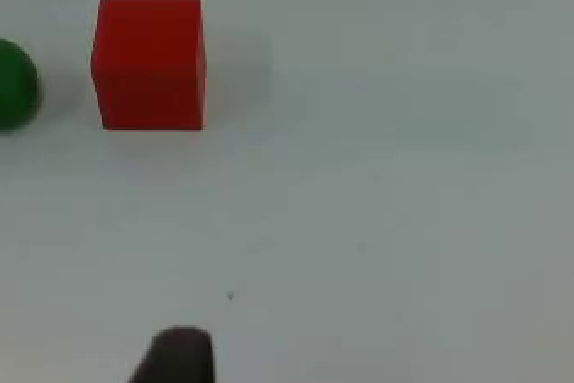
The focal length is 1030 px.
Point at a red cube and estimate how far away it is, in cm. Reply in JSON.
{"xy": [149, 36], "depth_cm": 47.0}
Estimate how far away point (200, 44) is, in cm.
47.8
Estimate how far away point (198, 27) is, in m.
0.47
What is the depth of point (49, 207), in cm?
47.3
